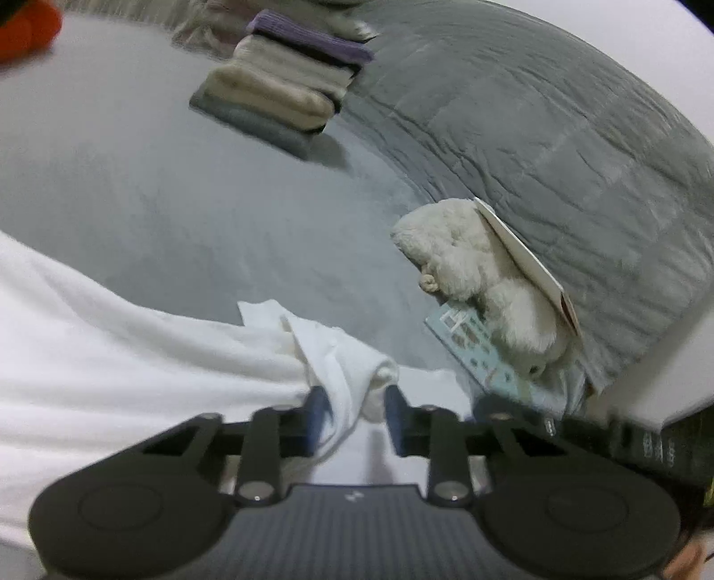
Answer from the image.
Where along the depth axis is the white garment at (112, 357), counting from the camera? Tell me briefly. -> Its depth is about 12.2 cm.
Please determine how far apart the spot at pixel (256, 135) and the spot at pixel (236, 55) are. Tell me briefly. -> Looks like 13.1 cm.
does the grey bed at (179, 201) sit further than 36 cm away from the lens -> no
